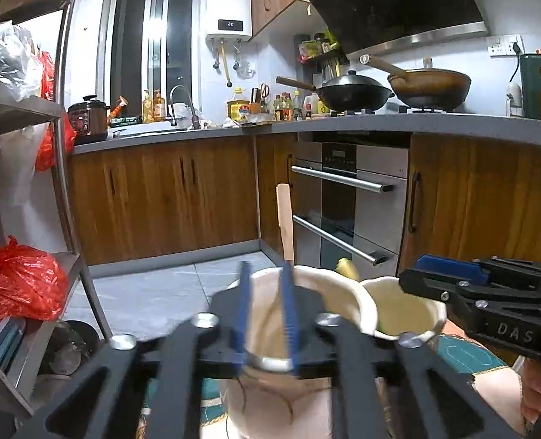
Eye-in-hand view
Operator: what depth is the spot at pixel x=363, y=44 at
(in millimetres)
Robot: The depth of the spot at pixel x=363, y=44 is 1140 millimetres.
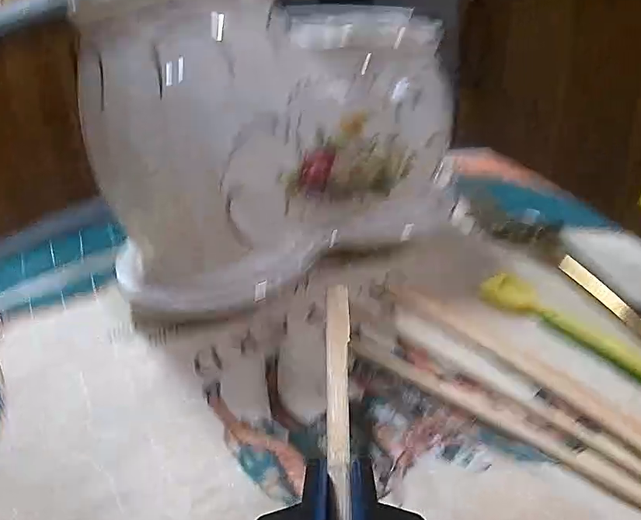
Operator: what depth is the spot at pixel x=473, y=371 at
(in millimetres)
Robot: The depth of the spot at pixel x=473, y=371 is 180 millimetres.
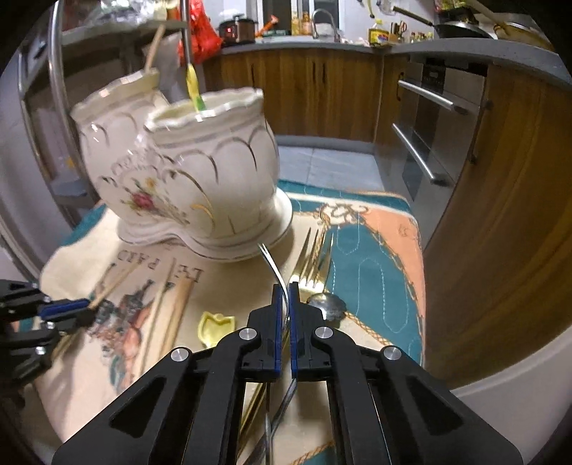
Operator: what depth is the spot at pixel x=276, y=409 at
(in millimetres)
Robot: The depth of the spot at pixel x=276, y=409 is 96 millimetres.
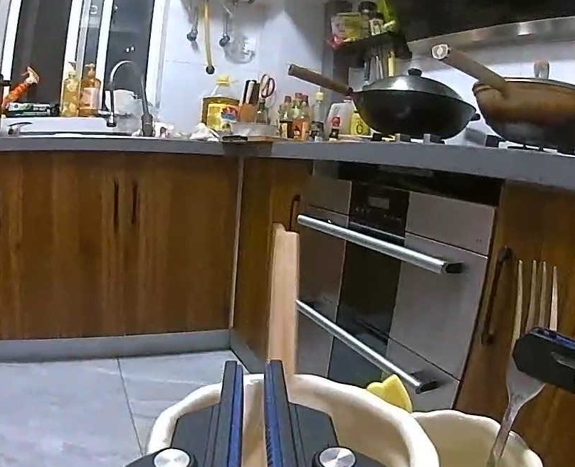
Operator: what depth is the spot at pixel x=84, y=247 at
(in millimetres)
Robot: The depth of the spot at pixel x=84, y=247 is 1339 millimetres.
